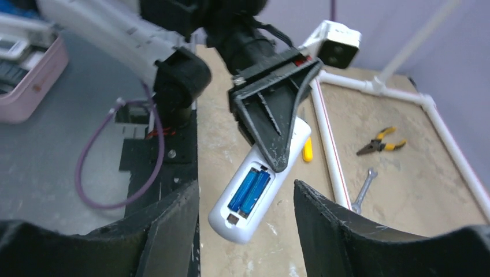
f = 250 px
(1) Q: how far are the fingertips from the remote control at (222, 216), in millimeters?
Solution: 93mm.
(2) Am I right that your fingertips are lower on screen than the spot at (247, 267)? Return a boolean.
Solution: False.
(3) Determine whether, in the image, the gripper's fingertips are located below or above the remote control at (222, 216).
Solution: Above.
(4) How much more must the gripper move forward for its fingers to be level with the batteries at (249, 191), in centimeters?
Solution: 4.6cm.
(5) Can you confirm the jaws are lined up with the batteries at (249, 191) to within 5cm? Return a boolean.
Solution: False
